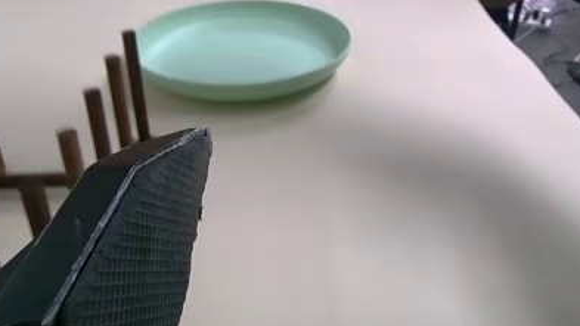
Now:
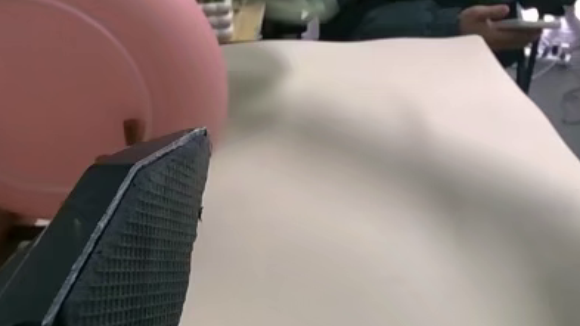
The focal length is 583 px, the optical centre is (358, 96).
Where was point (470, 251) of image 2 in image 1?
[464, 194]
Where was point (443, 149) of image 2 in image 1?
[434, 98]
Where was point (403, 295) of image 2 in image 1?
[399, 235]
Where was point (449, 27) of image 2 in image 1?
out of view
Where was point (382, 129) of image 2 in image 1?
[373, 78]
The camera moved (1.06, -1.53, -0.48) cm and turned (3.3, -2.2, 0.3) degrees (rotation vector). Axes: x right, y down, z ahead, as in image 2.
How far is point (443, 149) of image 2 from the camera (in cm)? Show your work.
Match in image 1: (434, 98)
Lens distortion: small
With the camera's turn undone = (434, 98) rotated by (-3.3, 2.2, -0.3) degrees = (457, 131)
Shift in y = 131 - 149 = -18 px
Pixels from centre = 131 - 96 = 35 px
Depth = (focal length · move down - pixels from centre · move ahead) / shift = (583 · (-1.53) - 35 · (-0.48)) / (-18) = (-891.99 - (-16.8)) / (-18) = -875.19 / (-18) = 48.6 cm
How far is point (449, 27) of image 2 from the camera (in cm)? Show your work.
Match in image 1: out of view, so can't triangulate
Depth ≈ 101.0 cm
